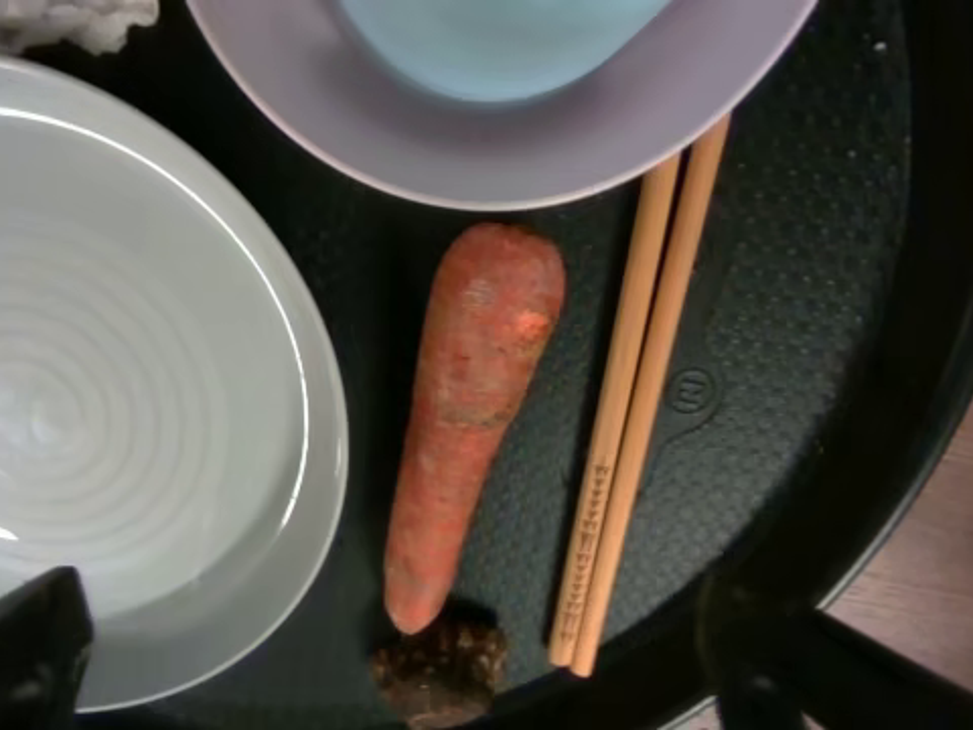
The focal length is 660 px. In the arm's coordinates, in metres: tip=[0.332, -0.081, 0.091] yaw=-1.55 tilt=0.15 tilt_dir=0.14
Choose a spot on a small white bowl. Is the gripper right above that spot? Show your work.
Small white bowl: at (453, 155)
Where the gripper would land: (403, 383)
Gap right in the picture ≈ 0.009 m
Gap up in the picture ≈ 0.062 m
Picture right, in the arm's axes = (cos(yaw), sin(yaw)) = (cos(-1.55), sin(-1.55)) = (0.021, -1.000)
Picture up, in the arm's axes = (-sin(yaw), cos(yaw)) = (1.000, 0.021)
Move = gap right · picture right + gap up · picture up = 0.009 · (0.021, -1.000) + 0.062 · (1.000, 0.021) = (0.062, -0.008) m
Goal = tip + move = (0.332, -0.081) + (0.062, -0.008) = (0.394, -0.089) m
Length of the move = √(0.062² + (-0.008)²) = 0.063 m
Lined up (within 0.02 m)? 0.063 ≥ 0.02, so no
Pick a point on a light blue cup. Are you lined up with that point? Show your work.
Light blue cup: at (489, 51)
Where the gripper would land: (403, 383)
Gap right in the picture ≈ 0.019 m
Gap up in the picture ≈ 0.085 m
Picture right, in the arm's axes = (cos(yaw), sin(yaw)) = (cos(-1.55), sin(-1.55)) = (0.021, -1.000)
Picture up, in the arm's axes = (-sin(yaw), cos(yaw)) = (1.000, 0.021)
Move = gap right · picture right + gap up · picture up = 0.019 · (0.021, -1.000) + 0.085 · (1.000, 0.021) = (0.085, -0.017) m
Goal = tip + move = (0.332, -0.081) + (0.085, -0.017) = (0.417, -0.098) m
Length of the move = √(0.085² + (-0.017)²) = 0.087 m
Lined up (within 0.02 m)? 0.087 ≥ 0.02, so no
